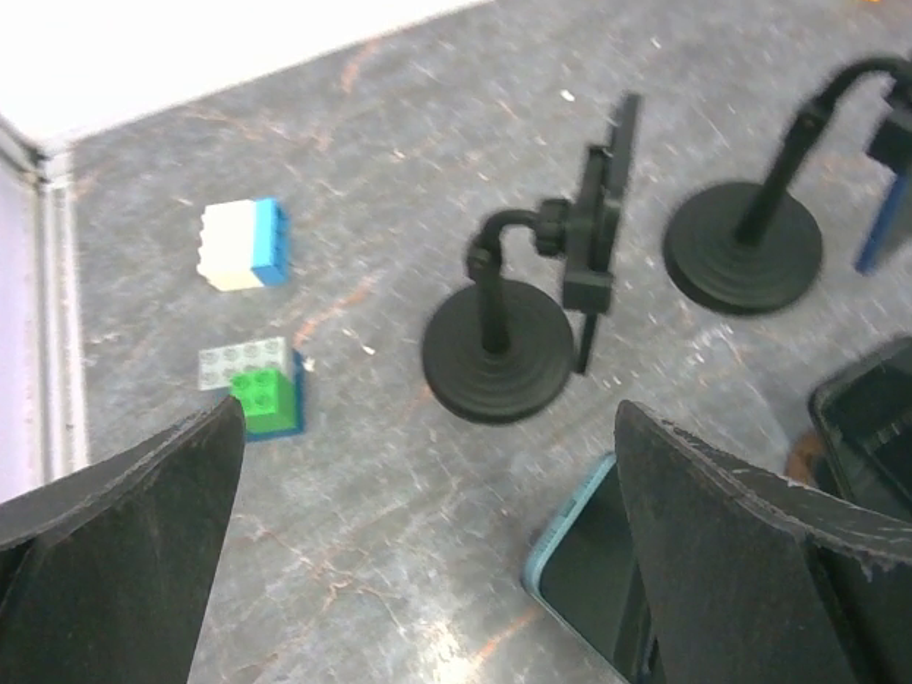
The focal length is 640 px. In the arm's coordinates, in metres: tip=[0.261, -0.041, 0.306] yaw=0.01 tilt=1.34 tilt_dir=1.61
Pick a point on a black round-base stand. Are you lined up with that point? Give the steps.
Black round-base stand: pixel (745, 277)
Spot straight below the gripper: (503, 562)
Offset right in the picture: about 0.185 m
Offset up in the picture: about 0.185 m
Picture right, in the arm's axes = (cos(yaw), sin(yaw)) = (cos(0.01), sin(0.01)) = (1.000, 0.010)
Picture up, in the arm's axes = (-sin(yaw), cos(yaw)) = (-0.010, 1.000)
Move = offset right * picture right + offset up * picture up = 0.185 * (1.000, 0.010) + 0.185 * (-0.010, 1.000) = (0.183, 0.187) m
Goal = tip + move = (0.261, -0.041) + (0.183, 0.187) = (0.444, 0.146) m
Distance to move = sqrt(0.183^2 + 0.187^2) = 0.262 m
Lined up (within 0.02 m)? 0.262 >= 0.02, so no
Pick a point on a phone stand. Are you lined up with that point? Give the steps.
Phone stand: pixel (499, 356)
Spot straight below the gripper: (503, 562)
Offset right in the picture: about 0.006 m
Offset up in the picture: about 0.137 m
Picture right, in the arm's axes = (cos(yaw), sin(yaw)) = (cos(0.01), sin(0.01)) = (1.000, 0.010)
Picture up, in the arm's axes = (-sin(yaw), cos(yaw)) = (-0.010, 1.000)
Move = offset right * picture right + offset up * picture up = 0.006 * (1.000, 0.010) + 0.137 * (-0.010, 1.000) = (0.005, 0.137) m
Goal = tip + move = (0.261, -0.041) + (0.005, 0.137) = (0.266, 0.096) m
Distance to move = sqrt(0.005^2 + 0.137^2) = 0.137 m
Lined up (within 0.02 m)? 0.137 >= 0.02, so no
